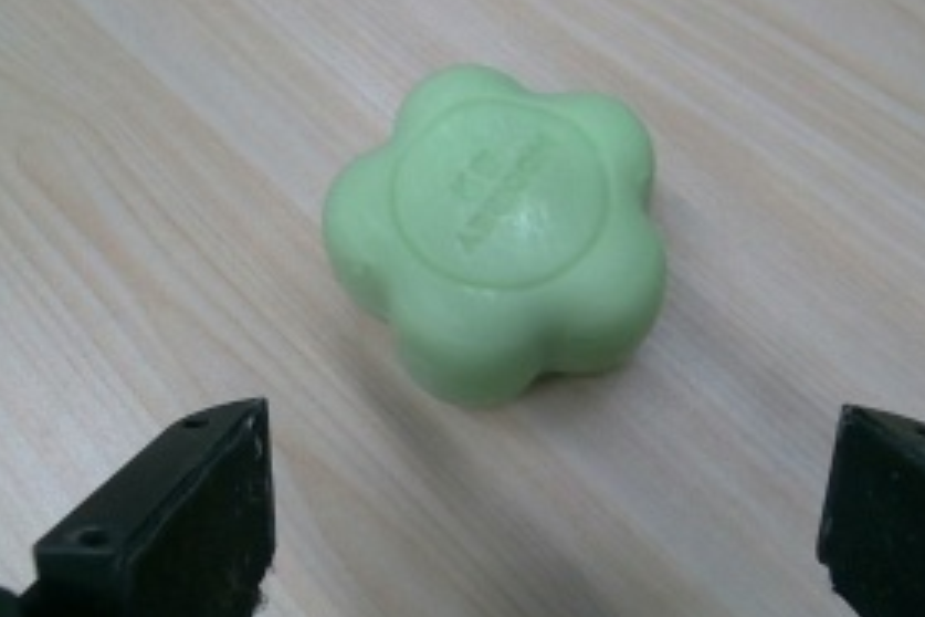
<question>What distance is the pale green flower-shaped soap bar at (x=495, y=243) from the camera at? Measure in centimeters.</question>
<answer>12.4 cm</answer>
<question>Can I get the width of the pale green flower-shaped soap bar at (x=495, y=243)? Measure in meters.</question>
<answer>0.057 m</answer>
